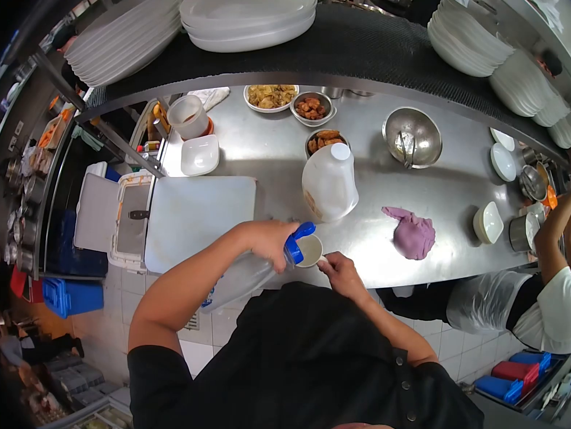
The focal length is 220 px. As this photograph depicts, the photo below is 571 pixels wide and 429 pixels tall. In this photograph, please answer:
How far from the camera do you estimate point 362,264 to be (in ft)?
2.303

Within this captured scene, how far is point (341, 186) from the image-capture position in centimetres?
50.5

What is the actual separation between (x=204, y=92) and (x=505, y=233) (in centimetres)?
162.6

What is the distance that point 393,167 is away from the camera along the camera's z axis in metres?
0.780

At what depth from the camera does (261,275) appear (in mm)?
438

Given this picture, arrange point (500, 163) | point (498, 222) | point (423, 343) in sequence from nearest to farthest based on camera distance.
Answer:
point (423, 343), point (498, 222), point (500, 163)

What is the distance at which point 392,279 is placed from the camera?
0.677m

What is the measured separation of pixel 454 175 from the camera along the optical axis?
0.765 m

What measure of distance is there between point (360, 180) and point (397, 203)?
161mm

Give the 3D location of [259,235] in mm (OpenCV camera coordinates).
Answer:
(-45, 36, 382)

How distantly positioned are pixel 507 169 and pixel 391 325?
116.5 centimetres

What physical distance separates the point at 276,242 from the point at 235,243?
2.94 inches

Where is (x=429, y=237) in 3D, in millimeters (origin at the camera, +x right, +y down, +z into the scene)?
(501, 80, 661)

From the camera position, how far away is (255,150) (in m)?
0.825

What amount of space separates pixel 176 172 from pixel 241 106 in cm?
38.2

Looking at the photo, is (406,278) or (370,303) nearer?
(370,303)

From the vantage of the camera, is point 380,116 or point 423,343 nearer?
point 423,343

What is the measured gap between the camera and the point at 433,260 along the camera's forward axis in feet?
2.300

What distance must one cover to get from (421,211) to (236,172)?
70.1cm

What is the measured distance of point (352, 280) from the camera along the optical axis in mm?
459

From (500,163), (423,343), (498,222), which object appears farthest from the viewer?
(500,163)

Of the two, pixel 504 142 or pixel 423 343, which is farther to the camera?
pixel 504 142

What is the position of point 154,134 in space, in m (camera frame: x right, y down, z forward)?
(-0.810, -0.485, 1.132)
